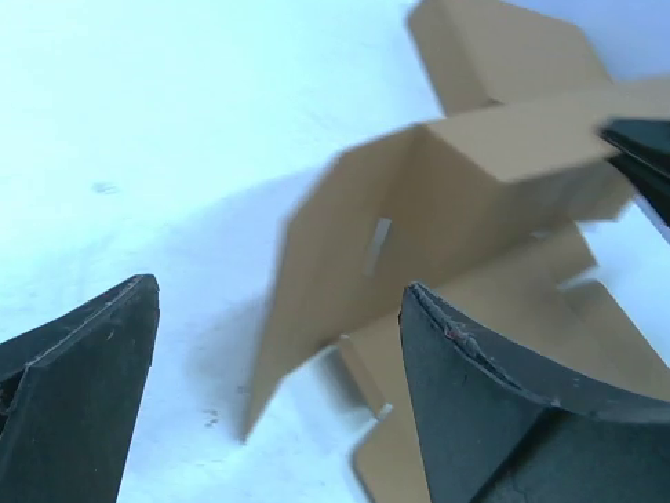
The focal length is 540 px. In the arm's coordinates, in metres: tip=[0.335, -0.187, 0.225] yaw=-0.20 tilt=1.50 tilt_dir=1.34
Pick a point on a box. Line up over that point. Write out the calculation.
Box: at (468, 203)
Where the gripper would land: (133, 450)
Offset right in the picture ≈ 0.122 m
Offset up in the picture ≈ 0.101 m
Picture right, in the arm's axes = (cos(yaw), sin(yaw)) = (cos(-0.20), sin(-0.20)) = (0.980, -0.199)
Picture up, in the arm's axes = (-sin(yaw), cos(yaw)) = (0.199, 0.980)
Move = offset right * picture right + offset up * picture up = 0.122 * (0.980, -0.199) + 0.101 * (0.199, 0.980) = (0.140, 0.075) m
Target = tip + move = (0.335, -0.187) + (0.140, 0.075) = (0.475, -0.112) m
Length of the move = sqrt(0.140^2 + 0.075^2) = 0.159 m
Already lined up (within 0.02 m)? 0.159 >= 0.02, so no
